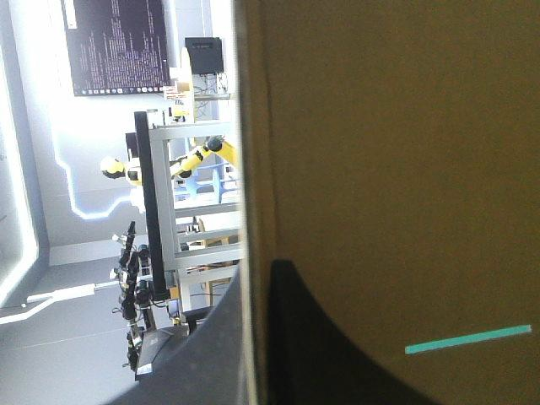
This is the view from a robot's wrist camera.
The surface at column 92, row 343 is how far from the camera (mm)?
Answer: 3336
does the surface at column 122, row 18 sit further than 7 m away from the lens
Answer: nope
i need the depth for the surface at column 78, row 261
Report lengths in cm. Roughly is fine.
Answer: 466
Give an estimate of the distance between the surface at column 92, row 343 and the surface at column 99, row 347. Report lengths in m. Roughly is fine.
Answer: 0.09
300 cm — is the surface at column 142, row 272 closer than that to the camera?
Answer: yep
